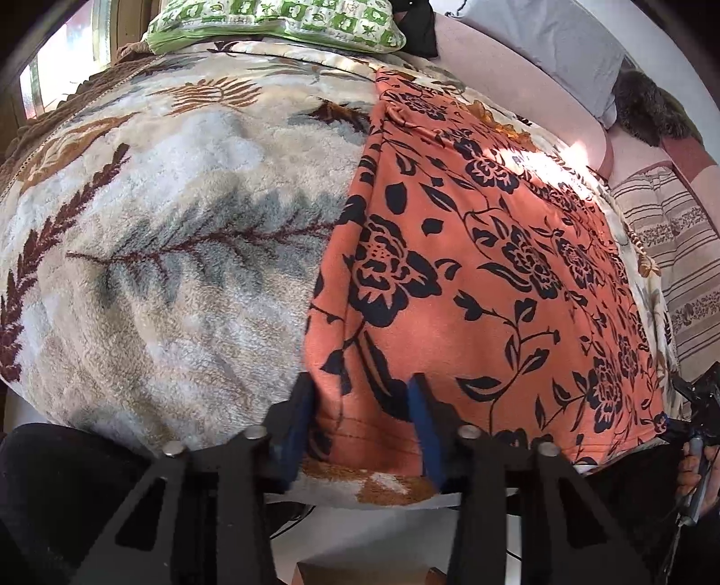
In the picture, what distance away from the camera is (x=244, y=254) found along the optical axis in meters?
0.126

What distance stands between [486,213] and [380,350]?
0.513 feet

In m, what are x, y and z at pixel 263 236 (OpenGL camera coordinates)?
(-0.050, 0.038, -0.135)

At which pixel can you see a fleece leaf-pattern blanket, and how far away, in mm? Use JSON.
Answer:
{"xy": [170, 253], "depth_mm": 114}

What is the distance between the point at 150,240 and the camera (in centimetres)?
11.3

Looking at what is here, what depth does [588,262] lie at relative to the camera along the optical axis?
250 mm

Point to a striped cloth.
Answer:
(674, 253)

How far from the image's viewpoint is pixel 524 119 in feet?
1.578

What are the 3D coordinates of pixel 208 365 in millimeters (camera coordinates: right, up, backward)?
(-66, -25, -107)

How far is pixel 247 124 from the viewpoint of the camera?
6.53 inches

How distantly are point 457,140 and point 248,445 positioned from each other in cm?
31.9

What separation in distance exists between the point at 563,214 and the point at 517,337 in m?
0.241

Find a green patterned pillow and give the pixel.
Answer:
(278,23)

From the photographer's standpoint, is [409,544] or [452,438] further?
[409,544]

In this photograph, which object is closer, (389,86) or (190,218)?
(190,218)

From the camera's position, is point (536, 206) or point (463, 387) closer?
point (463, 387)

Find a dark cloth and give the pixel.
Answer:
(419, 26)

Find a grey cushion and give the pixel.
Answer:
(566, 40)

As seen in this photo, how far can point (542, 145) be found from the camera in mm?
457

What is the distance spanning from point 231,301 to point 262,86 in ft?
0.901

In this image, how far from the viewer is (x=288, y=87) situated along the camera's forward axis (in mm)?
232

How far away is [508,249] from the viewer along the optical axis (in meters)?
0.194
